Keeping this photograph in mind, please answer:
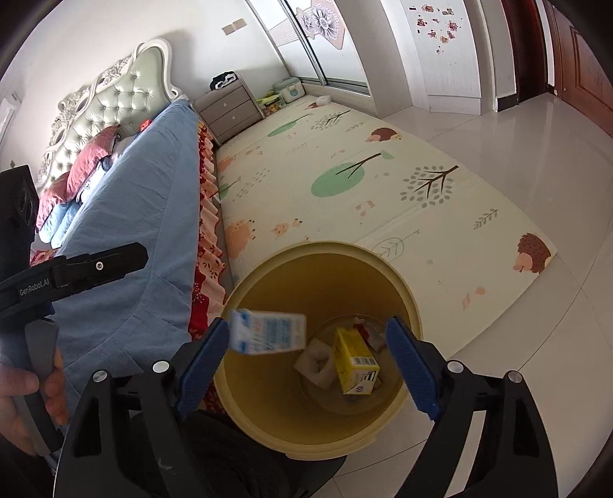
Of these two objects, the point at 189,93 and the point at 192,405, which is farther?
the point at 189,93

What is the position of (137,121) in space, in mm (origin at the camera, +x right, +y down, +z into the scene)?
(-1407, -1142, 1348)

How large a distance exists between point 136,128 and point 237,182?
1332mm

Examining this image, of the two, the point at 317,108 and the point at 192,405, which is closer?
the point at 192,405

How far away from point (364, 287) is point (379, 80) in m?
1.044

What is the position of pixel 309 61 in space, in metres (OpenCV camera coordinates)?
(0.030, -1.314, 1.167)

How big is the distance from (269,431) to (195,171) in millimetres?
915

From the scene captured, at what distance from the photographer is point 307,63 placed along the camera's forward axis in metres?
1.242

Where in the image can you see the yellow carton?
(354, 362)

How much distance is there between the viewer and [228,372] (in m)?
0.302

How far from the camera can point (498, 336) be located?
14.34 inches

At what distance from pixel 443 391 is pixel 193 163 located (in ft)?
3.455

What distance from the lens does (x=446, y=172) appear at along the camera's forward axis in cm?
64.9

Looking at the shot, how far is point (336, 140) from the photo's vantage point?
990mm

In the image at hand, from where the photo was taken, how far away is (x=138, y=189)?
0.446 metres

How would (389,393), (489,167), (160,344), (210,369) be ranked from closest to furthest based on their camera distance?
(210,369)
(160,344)
(389,393)
(489,167)

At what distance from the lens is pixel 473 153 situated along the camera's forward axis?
2.137 ft

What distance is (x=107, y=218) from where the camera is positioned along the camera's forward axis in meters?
0.316
